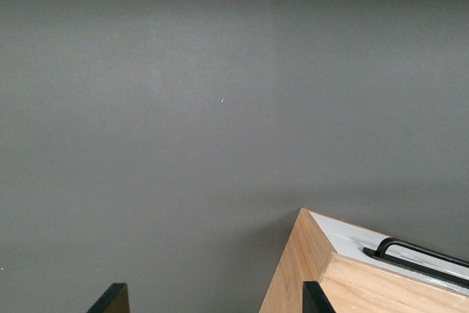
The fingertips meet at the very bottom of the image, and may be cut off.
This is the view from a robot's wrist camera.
Along the gripper's pointing direction, the black handle lies ahead of the fingertips by 0.264 meters.
For the fingers to line up with the black handle, the hand should shift 0.220 meters to the right.
